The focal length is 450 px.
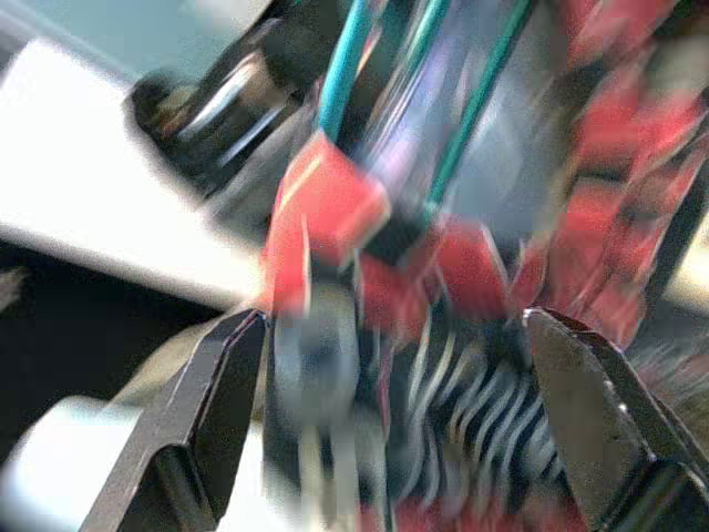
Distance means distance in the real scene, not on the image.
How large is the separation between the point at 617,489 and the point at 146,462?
0.242 feet

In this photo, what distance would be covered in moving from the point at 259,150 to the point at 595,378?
3.042 ft

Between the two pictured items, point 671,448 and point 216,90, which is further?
point 216,90

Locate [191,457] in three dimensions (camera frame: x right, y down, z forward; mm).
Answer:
(-25, 29, 67)

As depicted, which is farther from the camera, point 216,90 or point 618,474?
point 216,90

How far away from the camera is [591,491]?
0.080 m

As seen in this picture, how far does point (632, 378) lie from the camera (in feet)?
0.252

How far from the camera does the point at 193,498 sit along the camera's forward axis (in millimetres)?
72

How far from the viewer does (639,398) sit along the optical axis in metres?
0.073

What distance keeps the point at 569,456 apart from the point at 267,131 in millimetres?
910

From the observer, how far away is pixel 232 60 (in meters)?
0.898

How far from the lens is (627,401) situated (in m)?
0.073

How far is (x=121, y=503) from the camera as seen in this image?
61 mm

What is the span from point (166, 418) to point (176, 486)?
1.0 centimetres

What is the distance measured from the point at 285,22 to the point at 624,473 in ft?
3.171

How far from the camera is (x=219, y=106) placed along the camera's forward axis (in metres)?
0.905

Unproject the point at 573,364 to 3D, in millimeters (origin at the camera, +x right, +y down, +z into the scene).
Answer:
(43, 20, 88)

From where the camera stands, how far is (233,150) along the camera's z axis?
0.924 metres

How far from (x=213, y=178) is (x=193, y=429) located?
946 millimetres

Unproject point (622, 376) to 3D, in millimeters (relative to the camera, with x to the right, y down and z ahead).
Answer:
(46, 19, 77)
